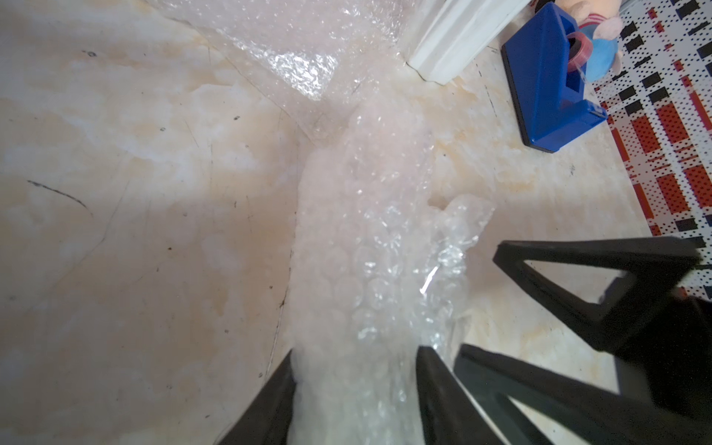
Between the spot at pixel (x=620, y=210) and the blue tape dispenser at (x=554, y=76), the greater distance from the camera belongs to the spot at pixel (x=620, y=210).
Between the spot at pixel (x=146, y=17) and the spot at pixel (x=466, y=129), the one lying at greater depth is the spot at pixel (x=466, y=129).
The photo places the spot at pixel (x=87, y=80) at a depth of 13.4 cm.
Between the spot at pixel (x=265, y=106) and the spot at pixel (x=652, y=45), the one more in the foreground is the spot at pixel (x=265, y=106).
